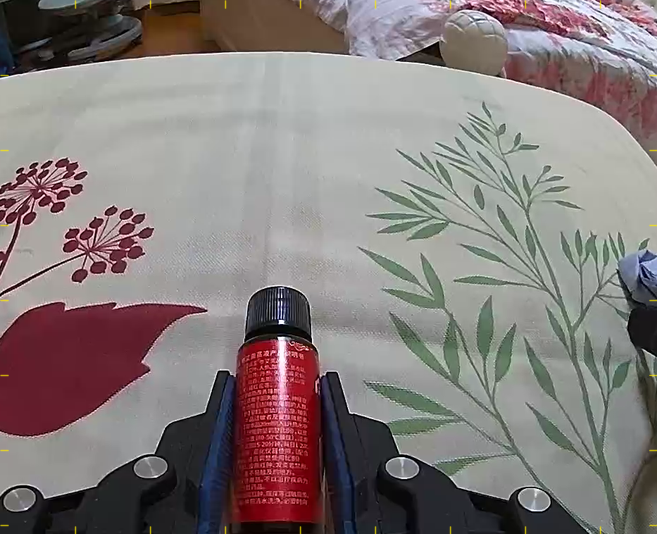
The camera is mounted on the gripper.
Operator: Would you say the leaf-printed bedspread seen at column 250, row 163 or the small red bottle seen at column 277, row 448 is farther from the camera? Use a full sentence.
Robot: Comparing the leaf-printed bedspread seen at column 250, row 163 with the small red bottle seen at column 277, row 448, the object at greater depth is the leaf-printed bedspread.
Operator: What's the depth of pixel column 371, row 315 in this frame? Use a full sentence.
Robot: The range from the camera to pixel column 371, row 315 is 15.1 centimetres.
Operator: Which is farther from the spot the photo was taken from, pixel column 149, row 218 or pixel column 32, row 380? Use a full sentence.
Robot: Between pixel column 149, row 218 and pixel column 32, row 380, the object deeper in the scene is pixel column 149, row 218.
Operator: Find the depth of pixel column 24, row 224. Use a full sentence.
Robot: Pixel column 24, row 224 is at a depth of 16.3 centimetres.
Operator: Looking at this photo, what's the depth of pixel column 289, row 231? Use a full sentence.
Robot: The image puts pixel column 289, row 231 at a depth of 17.4 centimetres.
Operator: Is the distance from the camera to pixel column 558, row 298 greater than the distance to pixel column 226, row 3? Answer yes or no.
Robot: No.
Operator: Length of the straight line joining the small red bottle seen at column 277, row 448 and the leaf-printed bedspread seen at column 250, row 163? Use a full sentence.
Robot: In the real scene, the small red bottle seen at column 277, row 448 and the leaf-printed bedspread seen at column 250, row 163 are separated by 14.6 centimetres, point to point.
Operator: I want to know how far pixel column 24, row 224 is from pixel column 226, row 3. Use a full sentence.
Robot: In the real scene, pixel column 24, row 224 and pixel column 226, row 3 are separated by 175.6 centimetres, point to point.
